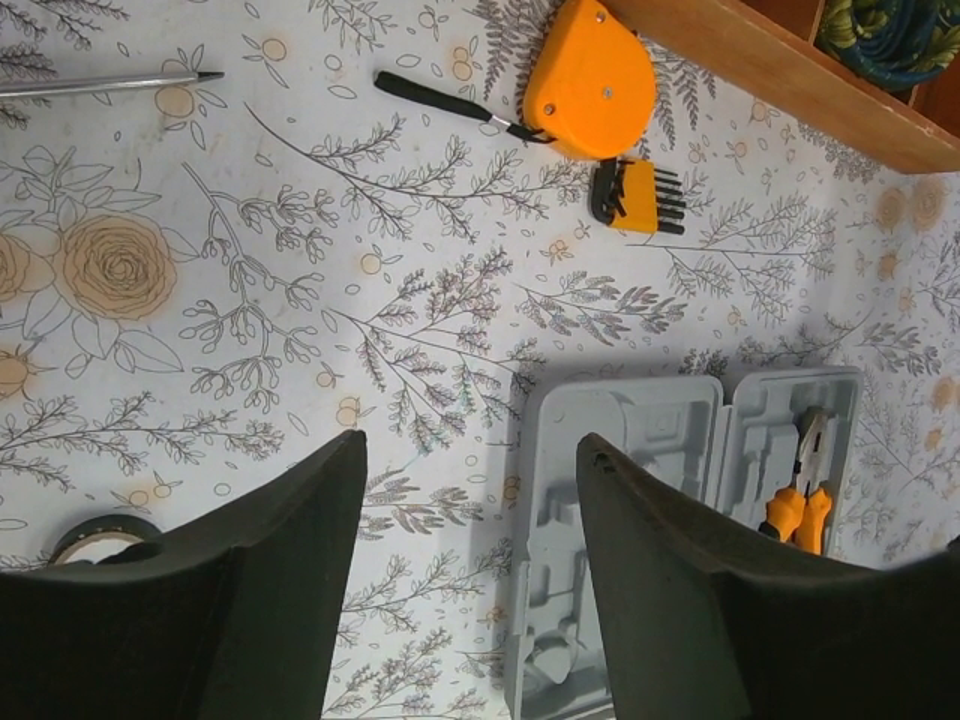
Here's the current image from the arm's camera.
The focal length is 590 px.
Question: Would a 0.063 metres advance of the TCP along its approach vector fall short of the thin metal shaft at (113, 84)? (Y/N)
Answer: Y

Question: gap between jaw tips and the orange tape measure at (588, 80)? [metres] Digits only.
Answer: 0.188

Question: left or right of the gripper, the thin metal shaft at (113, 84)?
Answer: left

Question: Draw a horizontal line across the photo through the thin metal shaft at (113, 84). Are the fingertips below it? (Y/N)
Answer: Y

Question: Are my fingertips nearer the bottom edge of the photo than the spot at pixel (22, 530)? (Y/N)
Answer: N

